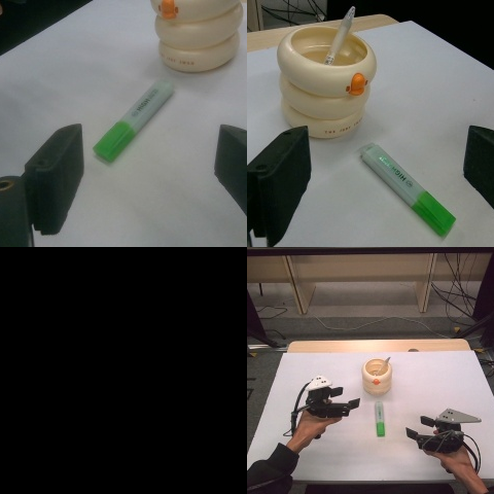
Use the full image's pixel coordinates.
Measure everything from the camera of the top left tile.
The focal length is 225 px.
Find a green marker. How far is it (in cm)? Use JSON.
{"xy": [133, 119], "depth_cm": 23.0}
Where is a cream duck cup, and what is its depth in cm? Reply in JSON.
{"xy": [198, 35], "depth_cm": 24.1}
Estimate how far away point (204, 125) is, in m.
0.22
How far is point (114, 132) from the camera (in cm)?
22.4
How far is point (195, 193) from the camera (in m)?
0.18
